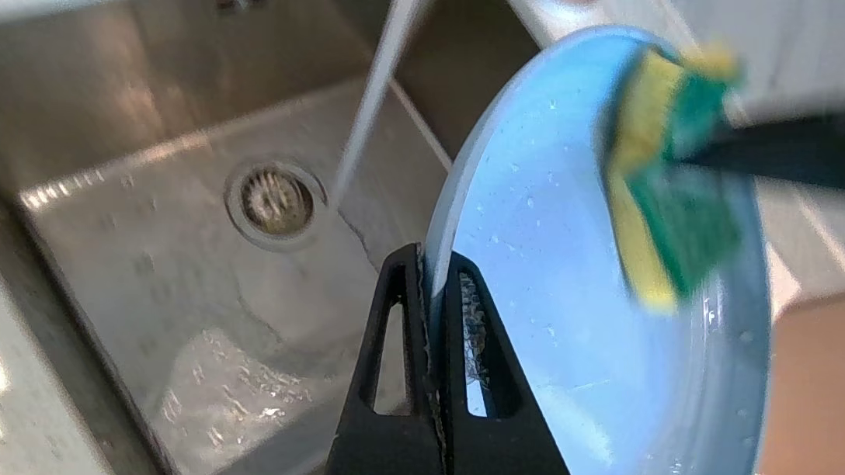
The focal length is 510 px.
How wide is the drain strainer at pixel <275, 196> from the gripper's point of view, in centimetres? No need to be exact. About 10 cm across.
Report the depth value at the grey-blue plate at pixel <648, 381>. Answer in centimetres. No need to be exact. Its depth is about 20 cm.
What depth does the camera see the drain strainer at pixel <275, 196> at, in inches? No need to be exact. Estimated at 22 in.
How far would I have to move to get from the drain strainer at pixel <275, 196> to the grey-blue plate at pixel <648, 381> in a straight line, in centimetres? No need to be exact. Somewhere around 45 cm.
